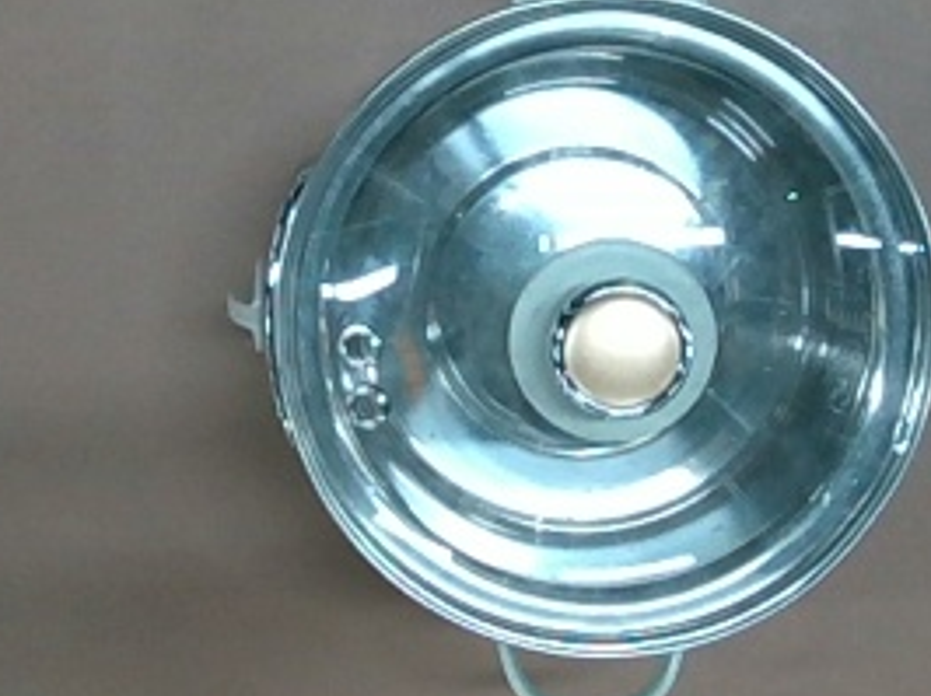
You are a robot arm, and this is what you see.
**Question:** Quick check: the lidded steel pot wider than 0.3 m? Format: JSON
**Answer:** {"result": false}

**Question:** How far away does the lidded steel pot sit from the point where this was shot (m)? Roughly is fine. Format: JSON
**Answer:** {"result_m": 0.44}

